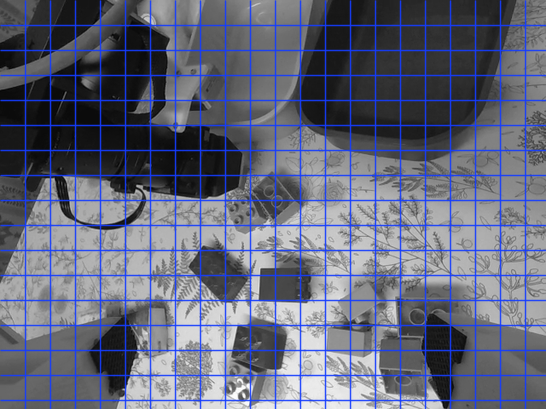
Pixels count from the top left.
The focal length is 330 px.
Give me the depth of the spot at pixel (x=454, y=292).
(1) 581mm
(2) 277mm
(2)
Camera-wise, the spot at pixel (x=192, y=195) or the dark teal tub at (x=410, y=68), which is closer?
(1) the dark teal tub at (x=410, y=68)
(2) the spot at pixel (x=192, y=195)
(2)
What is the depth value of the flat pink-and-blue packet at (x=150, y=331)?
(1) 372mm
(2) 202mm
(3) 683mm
(1)
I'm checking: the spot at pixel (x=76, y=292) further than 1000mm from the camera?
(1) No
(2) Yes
(1)
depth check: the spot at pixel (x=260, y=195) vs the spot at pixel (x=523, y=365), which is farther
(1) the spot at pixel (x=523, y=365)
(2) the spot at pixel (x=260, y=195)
(2)
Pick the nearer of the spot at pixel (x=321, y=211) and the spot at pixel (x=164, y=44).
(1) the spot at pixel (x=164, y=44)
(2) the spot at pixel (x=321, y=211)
(1)
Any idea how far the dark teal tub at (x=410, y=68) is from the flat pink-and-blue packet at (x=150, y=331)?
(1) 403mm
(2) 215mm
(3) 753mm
(1)
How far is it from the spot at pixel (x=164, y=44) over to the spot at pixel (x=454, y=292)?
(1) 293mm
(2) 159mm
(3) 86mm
(1)
